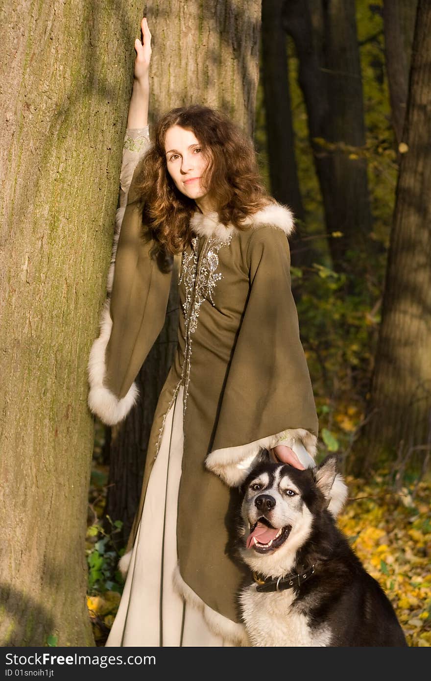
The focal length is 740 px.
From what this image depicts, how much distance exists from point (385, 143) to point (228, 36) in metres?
5.00

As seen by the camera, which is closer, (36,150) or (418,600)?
(36,150)

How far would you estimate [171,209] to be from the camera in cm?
351

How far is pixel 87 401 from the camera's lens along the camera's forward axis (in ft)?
11.5

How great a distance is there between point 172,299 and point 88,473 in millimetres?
1378

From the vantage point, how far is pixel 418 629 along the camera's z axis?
14.6ft

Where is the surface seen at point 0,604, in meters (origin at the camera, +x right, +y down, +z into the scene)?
(-0.94, 1.15, 3.21)

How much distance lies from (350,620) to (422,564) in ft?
7.95

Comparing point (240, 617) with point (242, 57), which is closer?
point (240, 617)

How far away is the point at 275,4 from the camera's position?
37.9 ft

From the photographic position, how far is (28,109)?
3.03 m

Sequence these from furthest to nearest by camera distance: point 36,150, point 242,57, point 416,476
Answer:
point 416,476
point 242,57
point 36,150

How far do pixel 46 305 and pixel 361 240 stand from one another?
28.3 ft

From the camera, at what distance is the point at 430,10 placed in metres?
7.08

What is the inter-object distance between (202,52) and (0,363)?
2.37 metres

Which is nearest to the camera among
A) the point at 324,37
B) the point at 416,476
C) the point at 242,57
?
the point at 242,57

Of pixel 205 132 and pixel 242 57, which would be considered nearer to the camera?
pixel 205 132

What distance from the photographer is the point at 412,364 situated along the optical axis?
699 centimetres

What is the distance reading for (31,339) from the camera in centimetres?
320

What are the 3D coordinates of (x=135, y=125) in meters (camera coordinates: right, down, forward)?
(-0.39, -1.03, 3.54)

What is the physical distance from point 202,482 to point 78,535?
71 cm

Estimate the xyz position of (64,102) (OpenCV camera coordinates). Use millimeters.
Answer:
(-640, -1007, 3115)

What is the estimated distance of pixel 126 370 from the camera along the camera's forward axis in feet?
11.7
